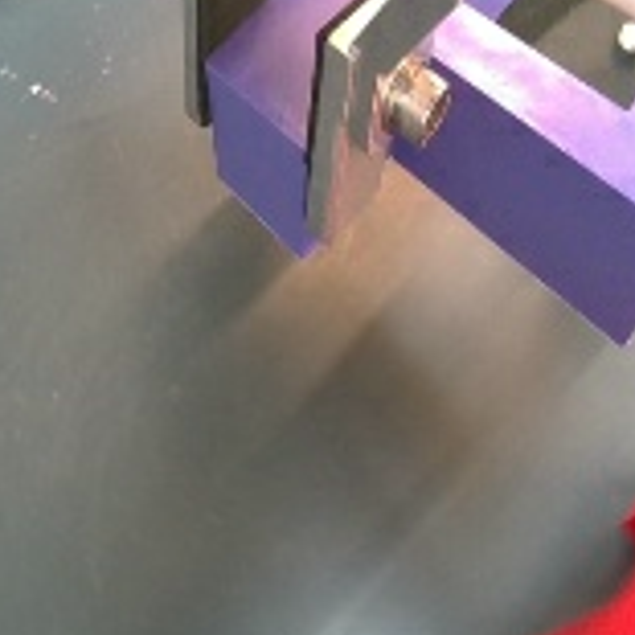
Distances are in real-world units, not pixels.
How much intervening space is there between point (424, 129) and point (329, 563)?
4.53 inches

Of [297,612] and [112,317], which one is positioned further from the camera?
[112,317]

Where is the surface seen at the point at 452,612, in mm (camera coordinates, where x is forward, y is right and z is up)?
(201, 40, -66)

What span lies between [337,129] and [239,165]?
0.155 ft

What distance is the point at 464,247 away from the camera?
9.79 inches

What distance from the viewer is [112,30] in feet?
0.900

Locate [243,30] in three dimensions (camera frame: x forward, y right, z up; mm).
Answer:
(154, -18, 53)

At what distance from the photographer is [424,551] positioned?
0.676 ft

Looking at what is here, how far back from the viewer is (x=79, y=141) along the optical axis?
25.1 centimetres

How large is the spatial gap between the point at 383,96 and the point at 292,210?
0.042 meters

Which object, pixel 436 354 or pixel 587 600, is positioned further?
pixel 436 354

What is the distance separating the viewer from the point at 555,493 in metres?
0.217

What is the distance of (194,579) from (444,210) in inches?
5.44

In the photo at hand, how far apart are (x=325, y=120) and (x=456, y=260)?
0.429 ft

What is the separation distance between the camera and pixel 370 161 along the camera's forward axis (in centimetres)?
14.1

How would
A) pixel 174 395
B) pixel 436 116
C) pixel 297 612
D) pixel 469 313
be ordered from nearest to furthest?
1. pixel 436 116
2. pixel 297 612
3. pixel 174 395
4. pixel 469 313

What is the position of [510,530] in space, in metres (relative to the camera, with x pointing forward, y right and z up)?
(0.211, 0.059, -0.050)

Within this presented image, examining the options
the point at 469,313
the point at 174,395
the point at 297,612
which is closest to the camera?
the point at 297,612

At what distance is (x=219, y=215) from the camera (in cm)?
24.4

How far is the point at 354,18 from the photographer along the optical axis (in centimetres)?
12.1

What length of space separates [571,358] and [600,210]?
0.100m

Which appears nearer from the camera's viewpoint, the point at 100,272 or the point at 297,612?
the point at 297,612

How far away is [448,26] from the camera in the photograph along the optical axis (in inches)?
6.16
